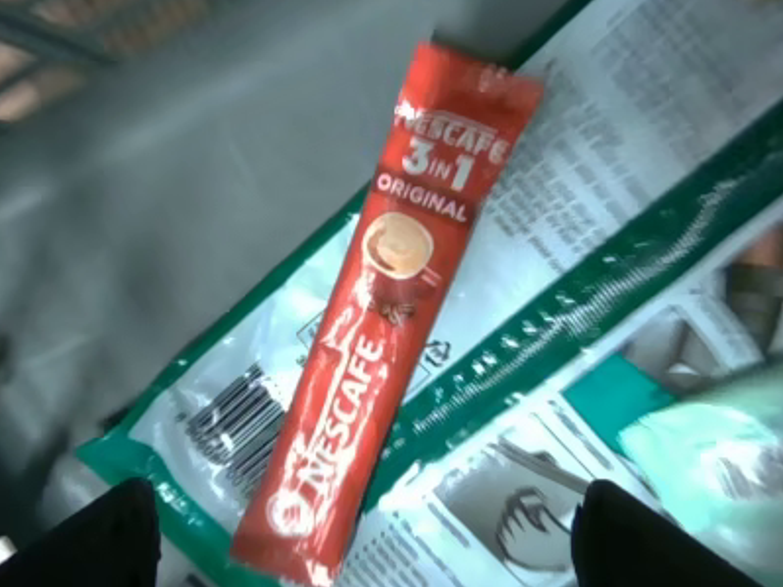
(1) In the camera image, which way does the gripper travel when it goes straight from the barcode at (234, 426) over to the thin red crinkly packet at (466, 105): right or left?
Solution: right
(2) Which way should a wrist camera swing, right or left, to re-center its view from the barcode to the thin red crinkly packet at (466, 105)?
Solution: right
